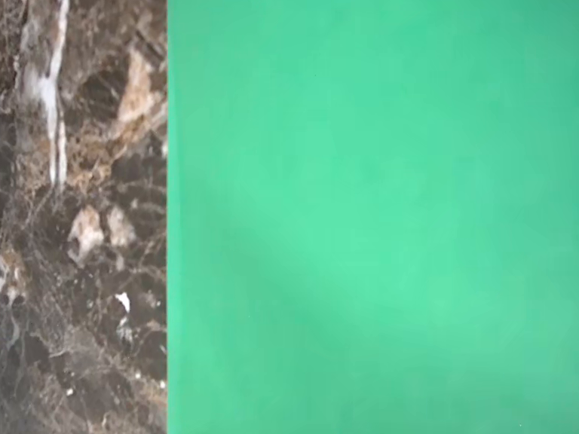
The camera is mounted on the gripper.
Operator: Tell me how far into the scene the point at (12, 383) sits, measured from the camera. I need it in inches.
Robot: 5.7 in
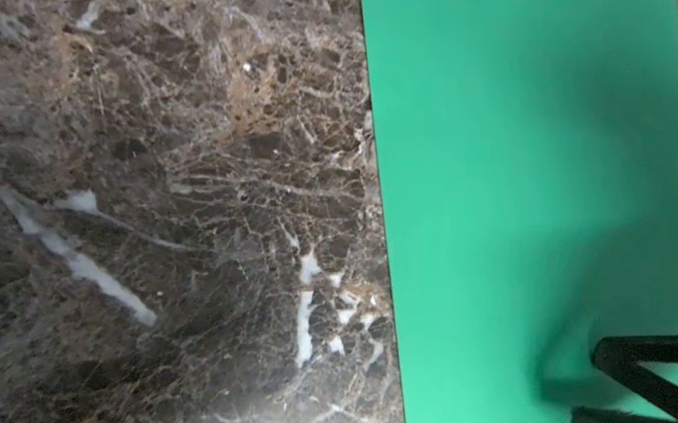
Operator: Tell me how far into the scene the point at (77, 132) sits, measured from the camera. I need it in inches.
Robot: 4.8 in
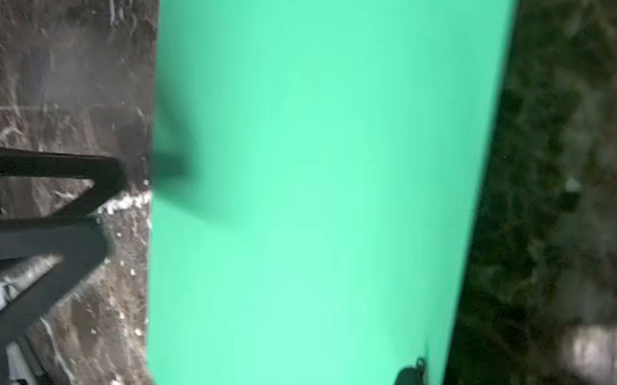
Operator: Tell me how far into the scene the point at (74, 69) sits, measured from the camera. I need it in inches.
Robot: 12.9 in
